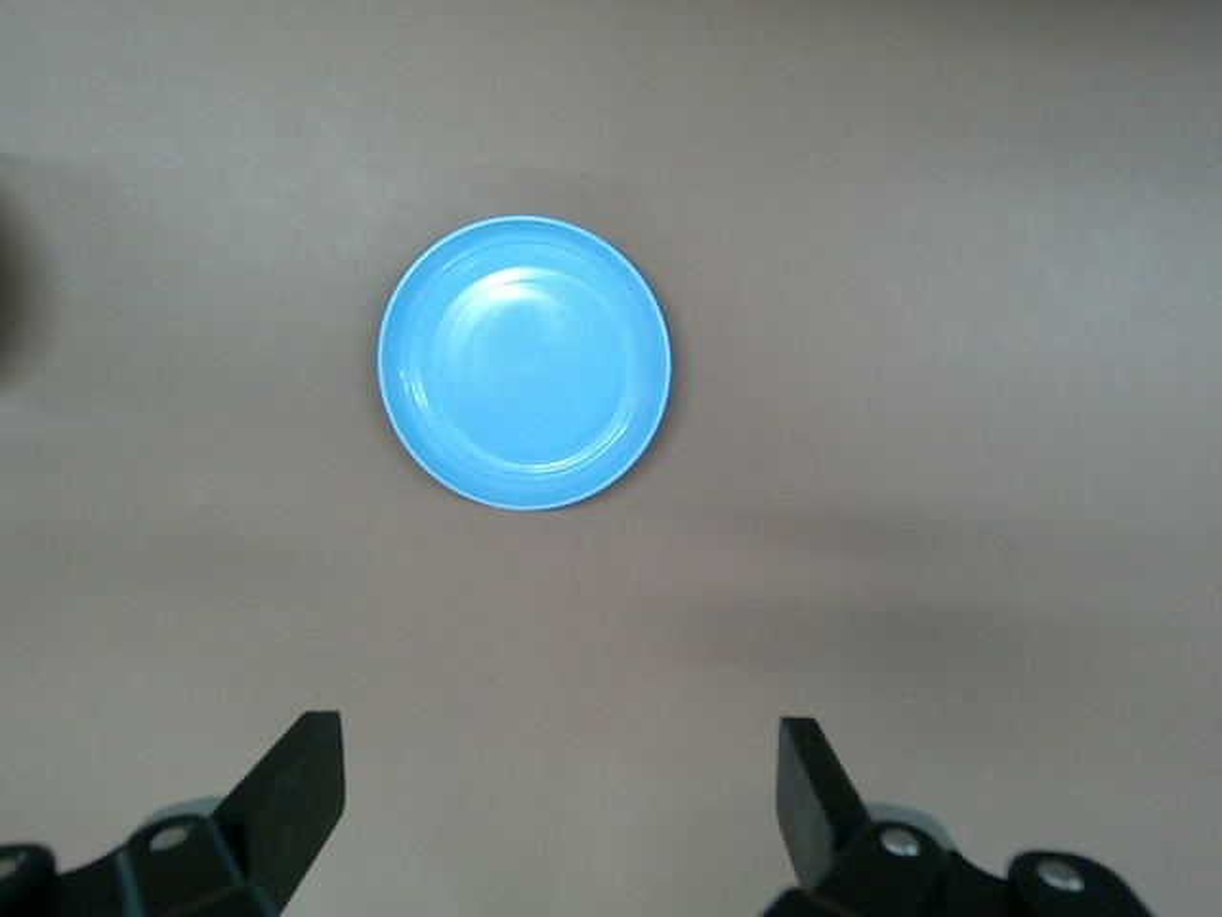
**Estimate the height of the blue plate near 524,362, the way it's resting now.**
It stands 17 millimetres high.

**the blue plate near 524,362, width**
199 millimetres wide.

